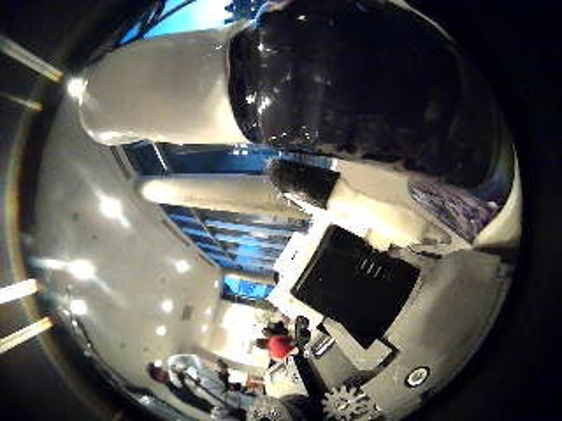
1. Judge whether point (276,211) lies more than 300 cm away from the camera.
No
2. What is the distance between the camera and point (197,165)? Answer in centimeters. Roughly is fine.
278
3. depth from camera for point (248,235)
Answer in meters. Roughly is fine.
4.00
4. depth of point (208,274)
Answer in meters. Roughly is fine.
5.06
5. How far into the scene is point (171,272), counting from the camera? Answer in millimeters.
3093
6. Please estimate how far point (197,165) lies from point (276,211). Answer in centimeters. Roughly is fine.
240
